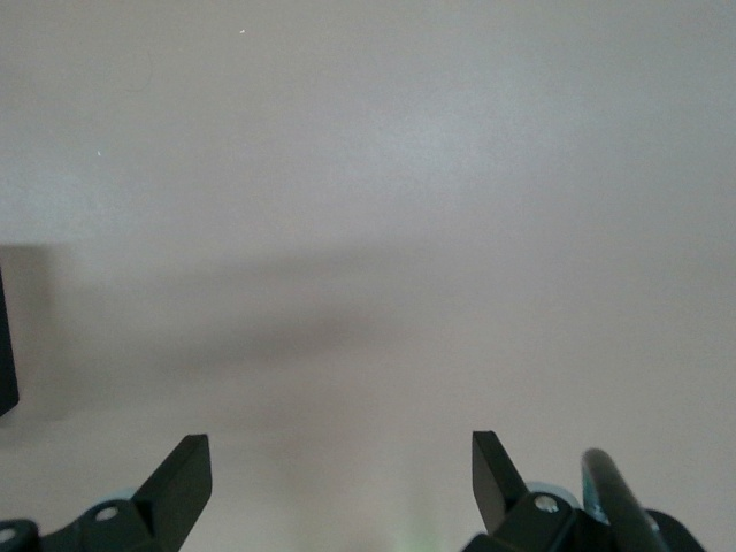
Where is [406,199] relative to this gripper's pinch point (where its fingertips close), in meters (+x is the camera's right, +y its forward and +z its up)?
(0.057, 0.409, 0.160)

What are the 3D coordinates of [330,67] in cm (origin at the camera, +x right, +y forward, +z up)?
(-5.0, 54.4, 25.9)

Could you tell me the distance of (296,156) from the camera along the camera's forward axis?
56.5 cm

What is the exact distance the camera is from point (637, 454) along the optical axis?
0.634 m

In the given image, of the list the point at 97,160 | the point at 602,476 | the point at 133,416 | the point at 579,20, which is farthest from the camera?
the point at 133,416

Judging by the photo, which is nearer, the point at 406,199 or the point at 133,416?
the point at 406,199

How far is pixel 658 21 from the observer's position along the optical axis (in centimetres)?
52.9

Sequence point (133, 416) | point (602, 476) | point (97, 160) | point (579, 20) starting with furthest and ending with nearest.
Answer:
point (133, 416) → point (97, 160) → point (579, 20) → point (602, 476)

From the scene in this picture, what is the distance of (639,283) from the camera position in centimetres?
58.9

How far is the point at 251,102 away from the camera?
21.79 inches

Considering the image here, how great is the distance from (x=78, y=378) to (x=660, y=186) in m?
0.829

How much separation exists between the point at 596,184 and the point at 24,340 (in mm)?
800

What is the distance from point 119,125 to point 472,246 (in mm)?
478

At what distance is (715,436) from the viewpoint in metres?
0.627

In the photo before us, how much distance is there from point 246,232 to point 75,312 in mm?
267

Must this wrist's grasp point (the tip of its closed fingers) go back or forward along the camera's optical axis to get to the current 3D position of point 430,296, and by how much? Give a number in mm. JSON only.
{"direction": "forward", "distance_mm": 432}

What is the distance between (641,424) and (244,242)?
608 mm

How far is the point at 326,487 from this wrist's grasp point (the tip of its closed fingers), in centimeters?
54.9

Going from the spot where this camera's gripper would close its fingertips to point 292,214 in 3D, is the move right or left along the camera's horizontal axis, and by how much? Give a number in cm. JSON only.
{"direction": "left", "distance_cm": 9.1}

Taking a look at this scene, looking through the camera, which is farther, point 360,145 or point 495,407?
point 495,407

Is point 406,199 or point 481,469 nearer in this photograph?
point 481,469

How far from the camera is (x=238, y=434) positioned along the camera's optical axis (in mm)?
637

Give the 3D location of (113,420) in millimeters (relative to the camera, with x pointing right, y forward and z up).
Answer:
(-371, 636, -206)

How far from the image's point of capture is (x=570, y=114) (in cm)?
55.0

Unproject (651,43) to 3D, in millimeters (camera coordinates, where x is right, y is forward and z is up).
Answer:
(339, 533, 284)

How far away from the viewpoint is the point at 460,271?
0.589m

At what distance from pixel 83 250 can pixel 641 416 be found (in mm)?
803
